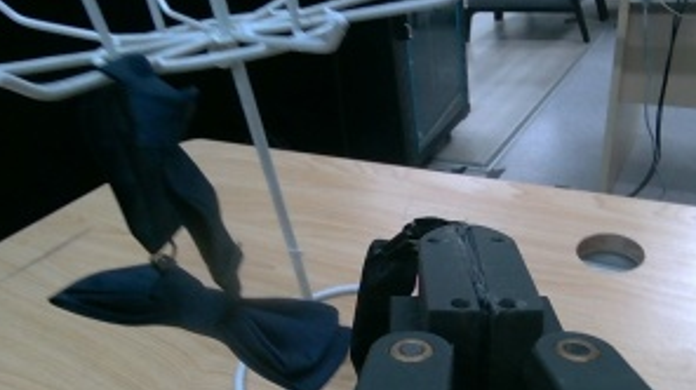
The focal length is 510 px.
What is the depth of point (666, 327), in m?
0.321
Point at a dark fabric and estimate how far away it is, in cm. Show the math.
Pixel: (285, 337)
Opposite edges: (102, 272), (341, 360)
Span in the image = sqrt((341 - 102)^2 + (360 - 272)^2) = 255 px
Actual span ≈ 10.4 cm
Distance = focal length * actual span / span in the image = 510 * 10.4 / 255 = 20.8 cm
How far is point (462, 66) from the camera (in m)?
2.098
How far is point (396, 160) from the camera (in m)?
1.666
